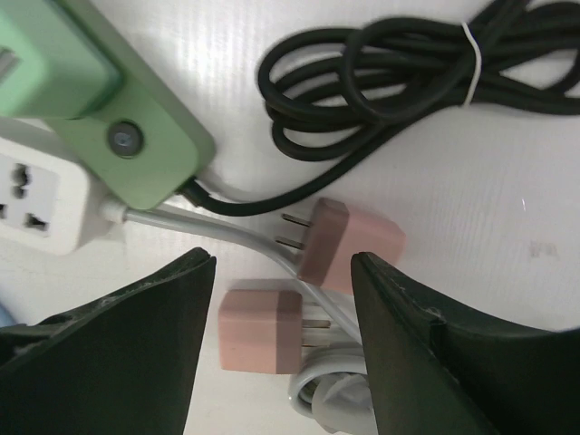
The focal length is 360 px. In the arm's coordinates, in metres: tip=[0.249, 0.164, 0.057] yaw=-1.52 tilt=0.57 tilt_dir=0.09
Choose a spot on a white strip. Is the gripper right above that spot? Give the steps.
White strip: at (464, 24)
Where the gripper would land: (285, 223)
Offset right in the image ≈ 0.075 m
Offset up in the image ≈ 0.095 m
Image right, in the arm's axes = (cos(yaw), sin(yaw)) = (cos(-1.52), sin(-1.52)) = (0.051, -0.999)
Image up, in the arm's axes = (-sin(yaw), cos(yaw)) = (0.999, 0.051)
Move = offset right × image right + offset up × image up = 0.075 × (0.051, -0.999) + 0.095 × (0.999, 0.051) = (0.099, -0.070) m
New position = tip + move = (0.249, 0.164) + (0.099, -0.070) = (0.348, 0.094) m
Distance to move = √(0.099² + (-0.070)²) = 0.121 m
Lined up (within 0.02 m)? 0.121 ≥ 0.02, so no
